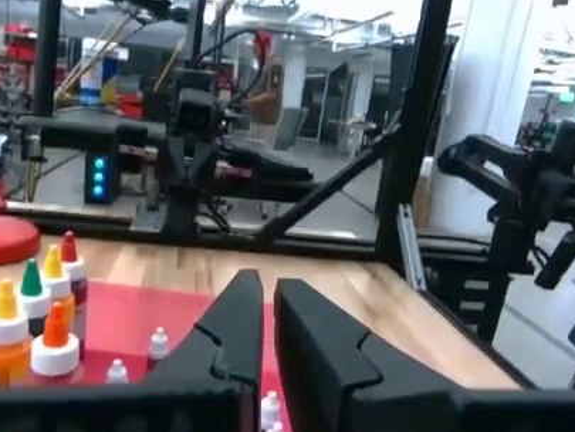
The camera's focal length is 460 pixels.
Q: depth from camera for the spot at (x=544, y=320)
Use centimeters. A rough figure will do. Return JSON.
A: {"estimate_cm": 245}
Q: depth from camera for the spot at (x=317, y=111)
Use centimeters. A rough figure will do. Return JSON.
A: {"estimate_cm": 430}
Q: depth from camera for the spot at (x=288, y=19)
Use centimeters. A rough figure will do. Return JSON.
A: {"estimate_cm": 428}
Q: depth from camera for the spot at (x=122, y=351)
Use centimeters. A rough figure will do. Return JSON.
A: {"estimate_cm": 39}
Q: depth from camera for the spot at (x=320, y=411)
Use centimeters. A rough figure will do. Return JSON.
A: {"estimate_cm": 7}
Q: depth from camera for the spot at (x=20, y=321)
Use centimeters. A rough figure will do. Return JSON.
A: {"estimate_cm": 29}
